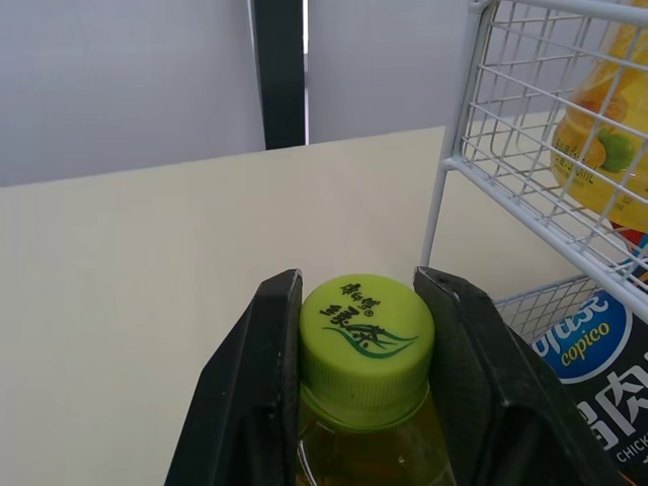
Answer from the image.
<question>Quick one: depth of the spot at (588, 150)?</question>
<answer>around 12.7 centimeters</answer>
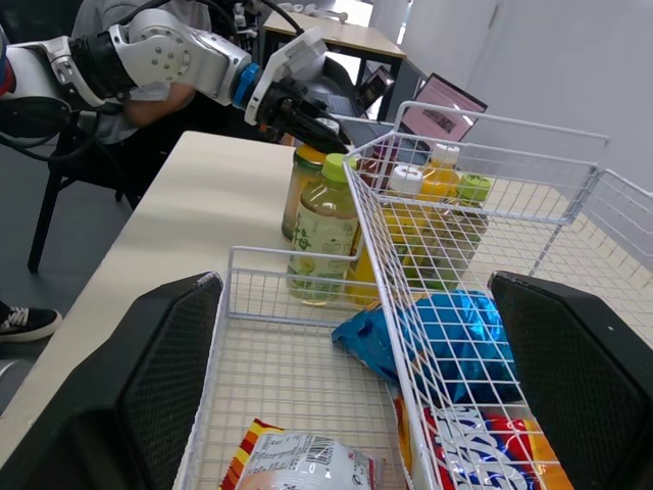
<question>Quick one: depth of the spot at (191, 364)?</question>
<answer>around 7.9 centimeters</answer>
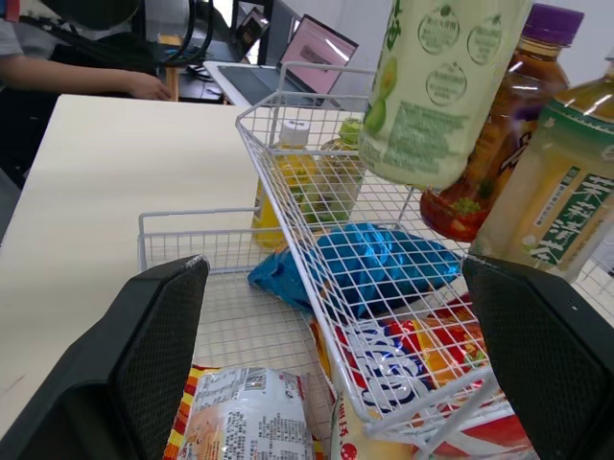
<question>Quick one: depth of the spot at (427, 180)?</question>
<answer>around 18.4 centimeters</answer>
